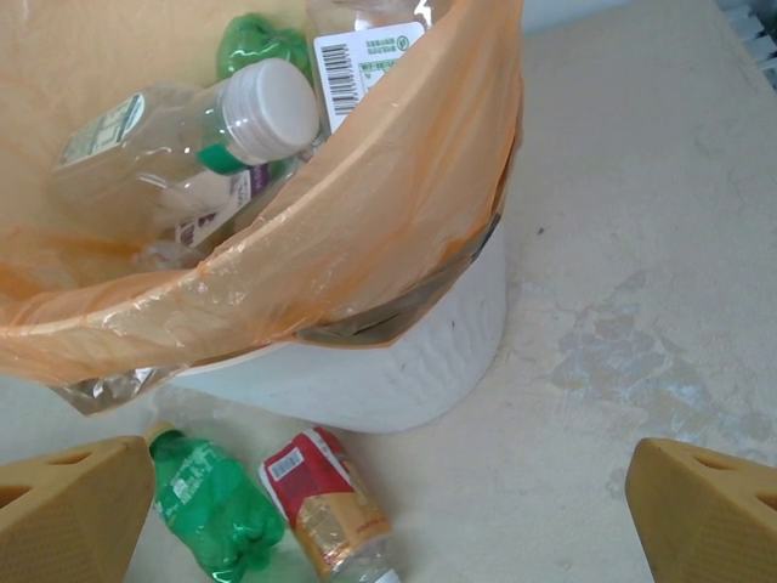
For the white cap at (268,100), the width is 41 mm.
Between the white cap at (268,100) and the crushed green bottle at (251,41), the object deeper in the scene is the crushed green bottle.
